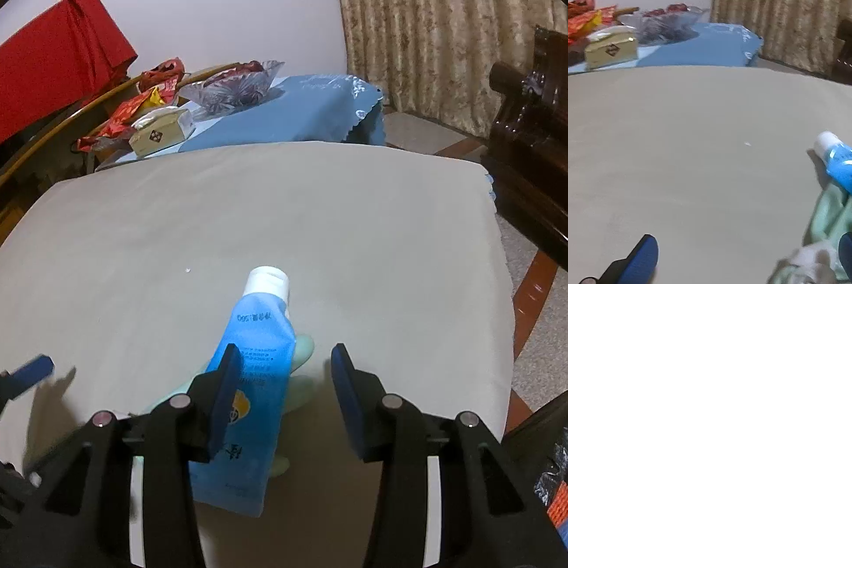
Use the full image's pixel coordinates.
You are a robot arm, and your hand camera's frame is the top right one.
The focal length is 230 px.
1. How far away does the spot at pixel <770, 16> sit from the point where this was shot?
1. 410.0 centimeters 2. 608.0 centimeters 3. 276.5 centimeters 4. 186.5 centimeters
4.
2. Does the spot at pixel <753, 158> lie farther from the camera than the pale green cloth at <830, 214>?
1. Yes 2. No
1.
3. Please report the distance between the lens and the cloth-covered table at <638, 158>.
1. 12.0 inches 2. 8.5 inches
2.
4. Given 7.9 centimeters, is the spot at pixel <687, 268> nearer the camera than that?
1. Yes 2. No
2.
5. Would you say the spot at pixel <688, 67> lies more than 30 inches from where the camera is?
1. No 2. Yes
1.
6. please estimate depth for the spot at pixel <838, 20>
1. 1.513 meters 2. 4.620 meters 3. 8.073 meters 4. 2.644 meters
1.
